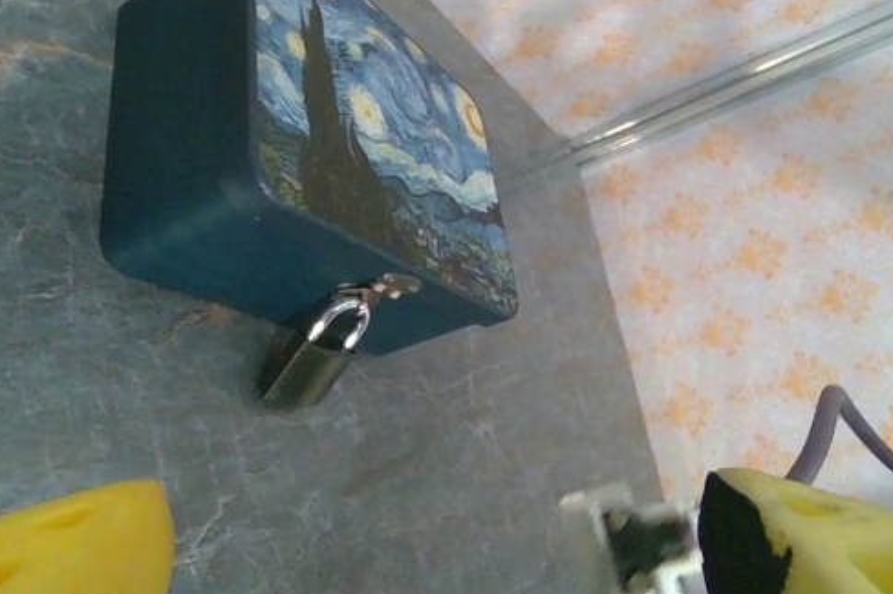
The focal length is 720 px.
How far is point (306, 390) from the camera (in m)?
0.286
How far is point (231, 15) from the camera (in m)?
0.236
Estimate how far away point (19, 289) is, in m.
0.212
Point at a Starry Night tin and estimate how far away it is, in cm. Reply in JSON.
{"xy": [185, 169], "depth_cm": 22.5}
